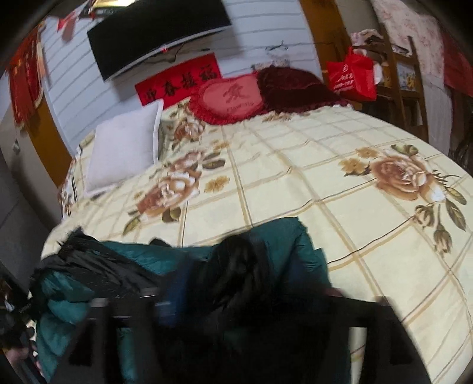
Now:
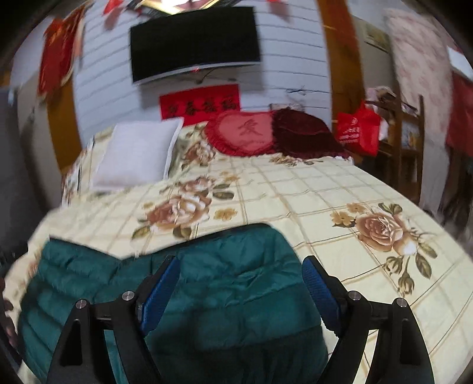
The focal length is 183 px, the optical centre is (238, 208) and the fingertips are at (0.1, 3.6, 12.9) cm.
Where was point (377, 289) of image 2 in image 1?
[411, 249]
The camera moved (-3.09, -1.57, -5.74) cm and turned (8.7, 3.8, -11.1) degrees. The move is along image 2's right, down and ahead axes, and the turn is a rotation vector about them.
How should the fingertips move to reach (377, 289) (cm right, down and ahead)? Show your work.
In image 1: (411, 249)
Lens distortion: too large to triangulate
Depth by eye ~ 18.8 cm
Right of the camera ~ 20.3 cm
Down from the camera ~ 11.7 cm
Offset = (right, down, depth) - fingertips = (20.3, 11.7, 18.8) - (0.1, 3.6, 12.9) = (20.2, 8.1, 5.9) cm
Between the fingers? no
